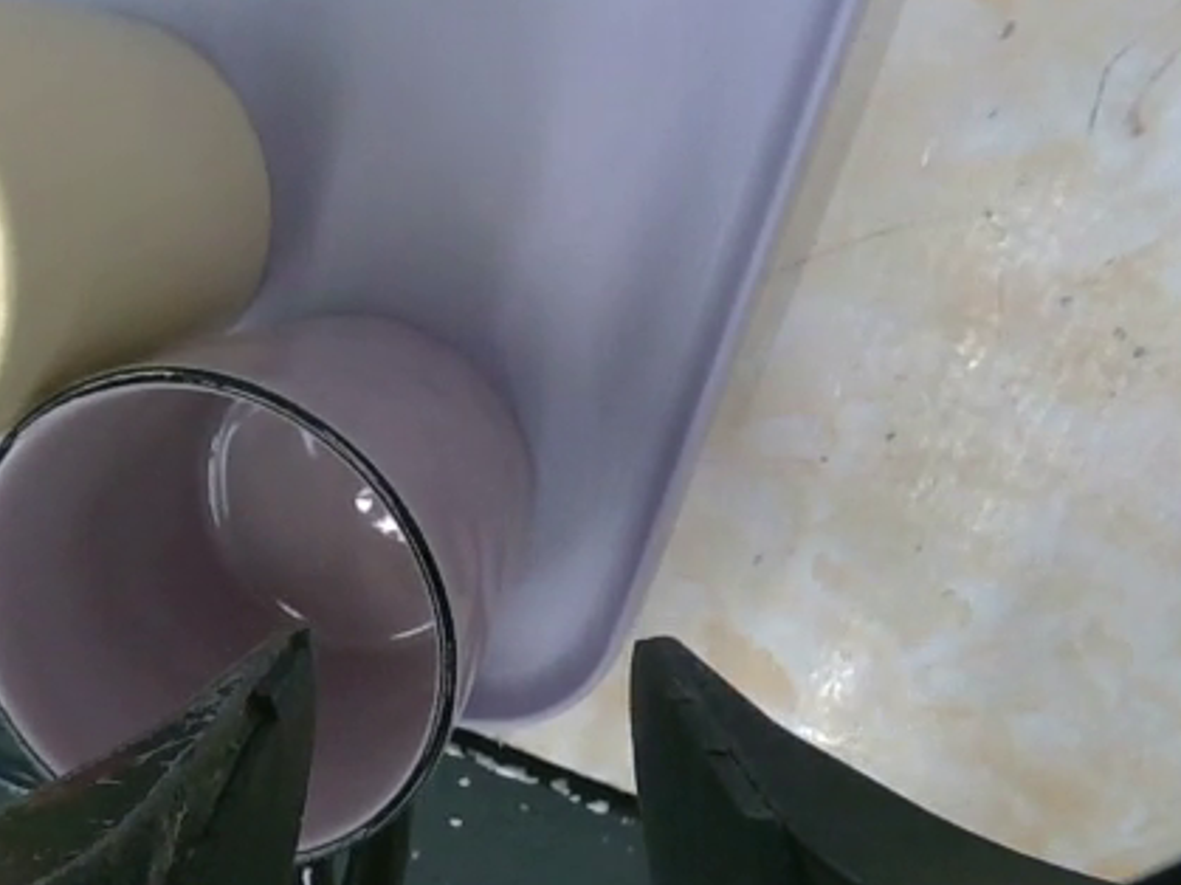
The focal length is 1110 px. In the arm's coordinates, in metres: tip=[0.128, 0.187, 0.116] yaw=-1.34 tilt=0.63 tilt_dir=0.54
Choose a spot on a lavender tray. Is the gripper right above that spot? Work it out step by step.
Lavender tray: pixel (531, 49)
Spot straight below the gripper: (580, 470)
Gap right in the image ~ -0.012 m
Gap up in the image ~ 0.088 m
Image right, in the arm's axes = (cos(yaw), sin(yaw)) = (cos(-1.34), sin(-1.34)) = (0.229, -0.973)
Image up, in the arm's axes = (-sin(yaw), cos(yaw)) = (0.973, 0.229)
Move = gap right * image right + gap up * image up = -0.012 * (0.229, -0.973) + 0.088 * (0.973, 0.229) = (0.083, 0.032) m
New position = tip + move = (0.128, 0.187) + (0.083, 0.032) = (0.211, 0.219) m
Distance to move = sqrt(0.083**2 + 0.032**2) = 0.089 m
Lined up (within 0.02 m)? 0.089 >= 0.02, so no
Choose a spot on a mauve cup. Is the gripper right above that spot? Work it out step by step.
Mauve cup: pixel (348, 534)
Spot straight below the gripper: (580, 470)
Gap right in the image ~ -0.051 m
Gap up in the image ~ -0.015 m
Image right, in the arm's axes = (cos(yaw), sin(yaw)) = (cos(-1.34), sin(-1.34)) = (0.229, -0.973)
Image up, in the arm's axes = (-sin(yaw), cos(yaw)) = (0.973, 0.229)
Move = gap right * image right + gap up * image up = -0.051 * (0.229, -0.973) + (-0.015) * (0.973, 0.229) = (-0.026, 0.046) m
New position = tip + move = (0.128, 0.187) + (-0.026, 0.046) = (0.102, 0.233) m
Distance to move = sqrt((-0.026)**2 + 0.046**2) = 0.053 m
Lined up (within 0.02 m)? 0.053 >= 0.02, so no
